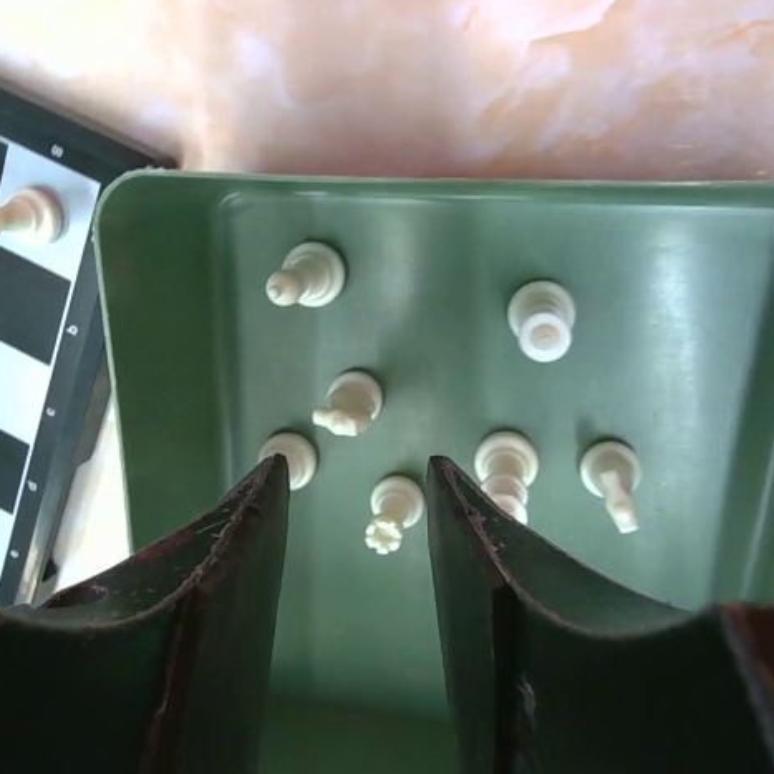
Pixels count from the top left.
To look directly at the green tray at (736,352), should a person sharing the camera's viewpoint turn left or right?
Answer:
right
Is the claim 'the black-and-silver checked board at (12,408) is not on the left side of the photo' correct?
Answer:
no
Hit the green tray at (736,352) sideways toward the farthest side edge of the frame. Which way is that, right or left?
Answer:
left
